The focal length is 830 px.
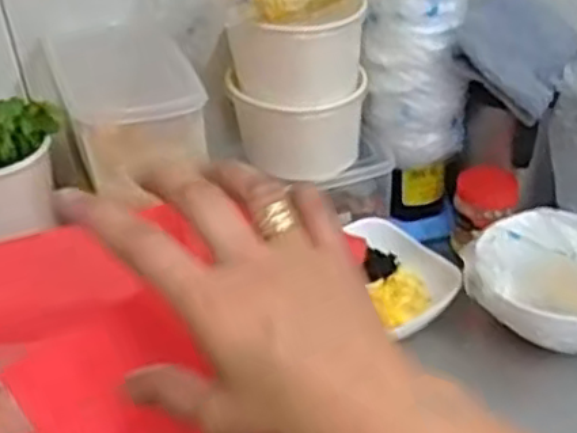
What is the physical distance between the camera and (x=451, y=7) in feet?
2.598

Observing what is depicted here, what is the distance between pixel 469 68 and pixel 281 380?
54.6cm

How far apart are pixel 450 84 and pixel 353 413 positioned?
0.577m

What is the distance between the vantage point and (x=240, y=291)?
33.4 cm

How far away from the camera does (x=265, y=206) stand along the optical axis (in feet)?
1.179

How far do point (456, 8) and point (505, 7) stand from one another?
0.294 feet

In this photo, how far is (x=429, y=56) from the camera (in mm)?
809

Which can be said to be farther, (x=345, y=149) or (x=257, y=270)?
(x=345, y=149)

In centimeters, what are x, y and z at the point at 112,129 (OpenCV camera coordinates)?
(-13.9, -7.0, 77.9)

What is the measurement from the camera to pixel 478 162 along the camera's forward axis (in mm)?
878

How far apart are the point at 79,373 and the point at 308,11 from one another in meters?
0.442

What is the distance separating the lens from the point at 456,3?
2.610 feet

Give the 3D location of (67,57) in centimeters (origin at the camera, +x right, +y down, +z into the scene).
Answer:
(-17.0, -12.7, 77.2)

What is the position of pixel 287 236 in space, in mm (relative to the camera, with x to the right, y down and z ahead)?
(2, 9, 353)

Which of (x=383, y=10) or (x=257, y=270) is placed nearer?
(x=257, y=270)

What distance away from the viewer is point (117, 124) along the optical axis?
0.780m

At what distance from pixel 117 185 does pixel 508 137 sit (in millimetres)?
378

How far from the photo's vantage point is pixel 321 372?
311mm

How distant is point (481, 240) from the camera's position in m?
0.797

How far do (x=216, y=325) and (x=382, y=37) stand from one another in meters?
0.546
